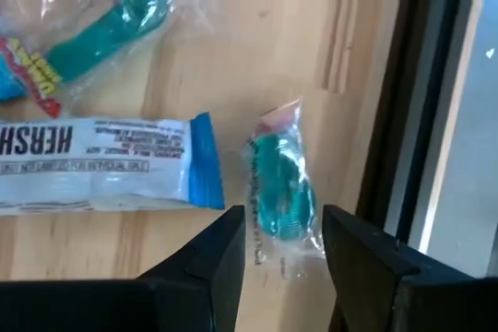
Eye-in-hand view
Question: Which side edge of the image does the teal candy at x=280, y=188 fail to be nearer to than the dark frame rail at x=420, y=138, left or right?
Answer: right

Question: If the blue-and-white bar at x=80, y=161 were slid straight toward the dark frame rail at x=420, y=138, would it move left or right across the image?
Answer: right

Question: Between the blue-and-white bar at x=80, y=161 and the teal candy at x=280, y=188, which would min() with key set to pixel x return, the teal candy at x=280, y=188 or the blue-and-white bar at x=80, y=161?
Answer: the blue-and-white bar

